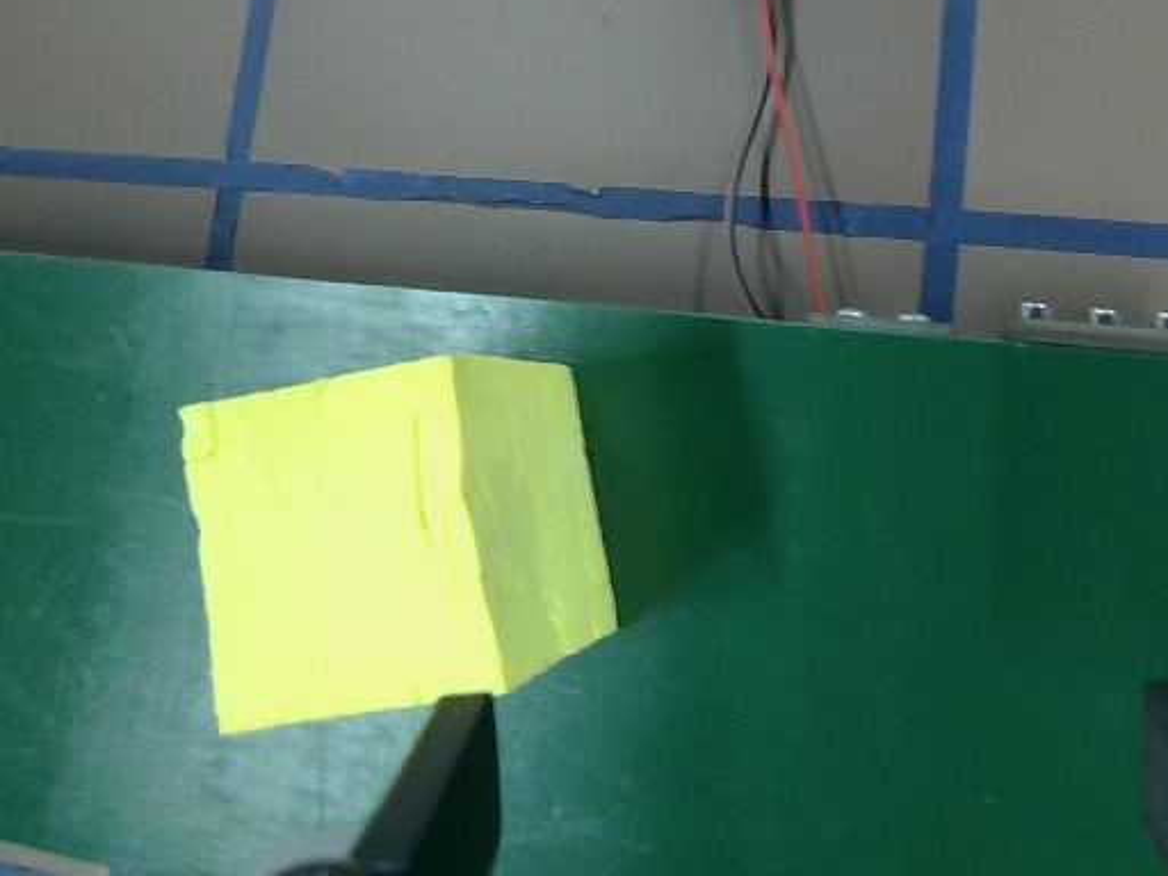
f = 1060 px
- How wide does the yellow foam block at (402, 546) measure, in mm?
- 80 mm.
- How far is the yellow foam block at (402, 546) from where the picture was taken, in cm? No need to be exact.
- 19 cm.
